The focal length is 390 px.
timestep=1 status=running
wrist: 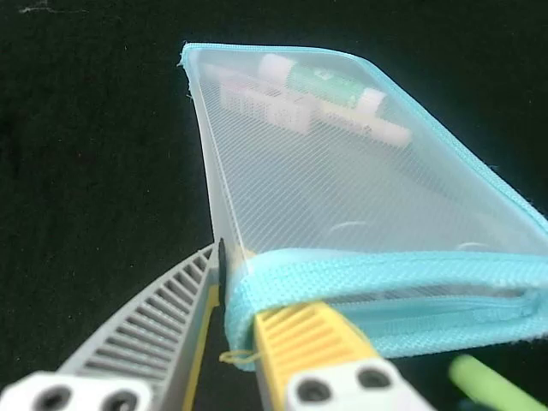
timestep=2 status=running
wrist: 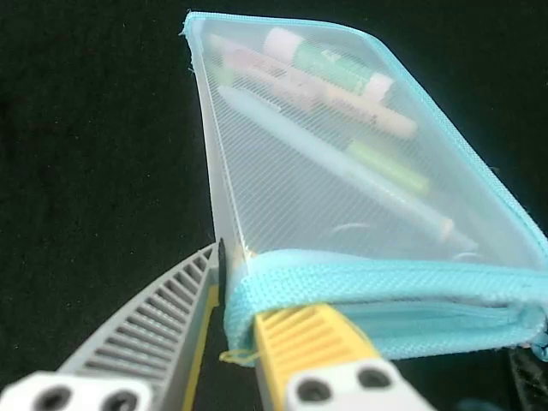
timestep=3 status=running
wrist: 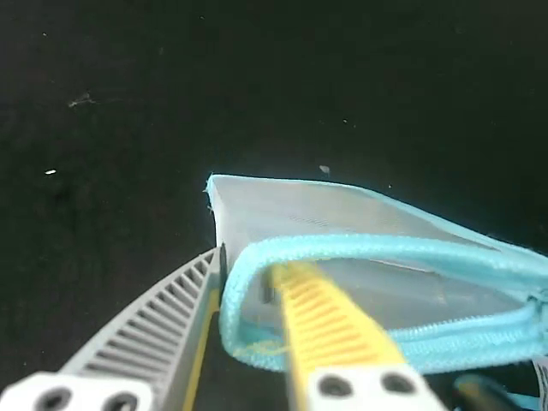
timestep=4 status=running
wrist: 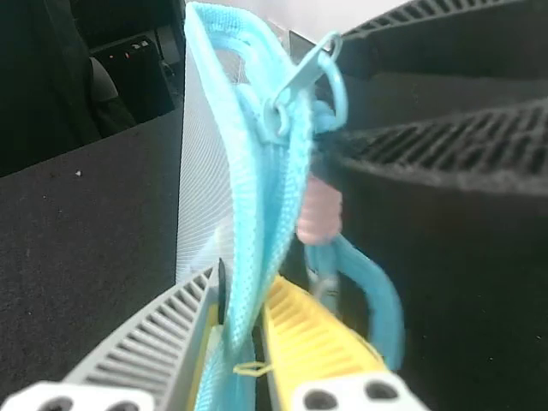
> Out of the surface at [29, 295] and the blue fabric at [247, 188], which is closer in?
The blue fabric at [247, 188].
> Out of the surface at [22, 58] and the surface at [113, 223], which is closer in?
The surface at [113, 223].
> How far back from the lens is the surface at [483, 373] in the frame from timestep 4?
Roughly 236 millimeters.
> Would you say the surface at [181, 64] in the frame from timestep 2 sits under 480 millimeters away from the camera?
Yes.
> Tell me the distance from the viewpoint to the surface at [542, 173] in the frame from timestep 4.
Roughly 80 millimeters.
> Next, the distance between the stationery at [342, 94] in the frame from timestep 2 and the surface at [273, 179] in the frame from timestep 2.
Roughly 98 millimeters.
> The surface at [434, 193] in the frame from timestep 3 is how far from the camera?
Roughly 325 millimeters.
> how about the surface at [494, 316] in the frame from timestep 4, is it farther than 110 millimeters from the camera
Yes.
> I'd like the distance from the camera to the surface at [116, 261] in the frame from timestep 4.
Roughly 338 millimeters.
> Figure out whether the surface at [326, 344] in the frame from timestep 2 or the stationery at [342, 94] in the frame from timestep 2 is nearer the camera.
The surface at [326, 344] in the frame from timestep 2.
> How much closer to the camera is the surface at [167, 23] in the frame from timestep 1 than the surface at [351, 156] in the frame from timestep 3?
56 millimeters.
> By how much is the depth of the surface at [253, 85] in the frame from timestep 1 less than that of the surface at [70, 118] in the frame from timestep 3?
79 millimeters.
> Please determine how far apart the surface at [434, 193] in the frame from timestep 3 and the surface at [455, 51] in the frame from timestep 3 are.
Roughly 150 millimeters.
